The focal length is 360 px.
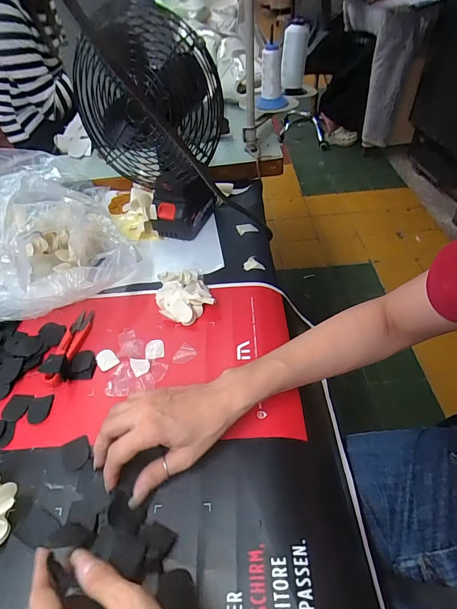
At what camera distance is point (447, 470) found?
0.409m

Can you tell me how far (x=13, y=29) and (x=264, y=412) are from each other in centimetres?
109.9

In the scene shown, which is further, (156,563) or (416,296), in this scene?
(416,296)

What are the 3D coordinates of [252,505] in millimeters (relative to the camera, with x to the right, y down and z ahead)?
(22, 185, 329)

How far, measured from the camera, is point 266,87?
75.0cm

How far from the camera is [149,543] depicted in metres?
0.306

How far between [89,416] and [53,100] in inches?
39.08

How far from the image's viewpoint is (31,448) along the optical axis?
0.380 m

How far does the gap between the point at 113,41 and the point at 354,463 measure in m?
0.585

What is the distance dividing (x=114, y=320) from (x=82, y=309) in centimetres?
5.2

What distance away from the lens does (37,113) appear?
104.2 centimetres

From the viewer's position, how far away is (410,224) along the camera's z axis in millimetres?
1651

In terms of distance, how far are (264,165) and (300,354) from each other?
48.2 centimetres

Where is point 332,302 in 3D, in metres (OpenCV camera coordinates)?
(0.427, -0.007, 1.474)

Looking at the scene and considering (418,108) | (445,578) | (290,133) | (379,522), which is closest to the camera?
(445,578)

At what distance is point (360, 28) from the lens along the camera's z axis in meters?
1.815

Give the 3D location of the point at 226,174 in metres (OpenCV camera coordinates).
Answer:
(-0.004, -0.266, 0.734)

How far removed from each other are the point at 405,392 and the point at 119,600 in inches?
24.95

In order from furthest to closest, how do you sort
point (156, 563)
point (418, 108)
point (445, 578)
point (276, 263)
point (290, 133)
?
point (290, 133), point (418, 108), point (276, 263), point (445, 578), point (156, 563)

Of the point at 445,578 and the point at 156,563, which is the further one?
the point at 445,578

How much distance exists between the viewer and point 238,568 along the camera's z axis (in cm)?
29.6

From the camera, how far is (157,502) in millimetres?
333
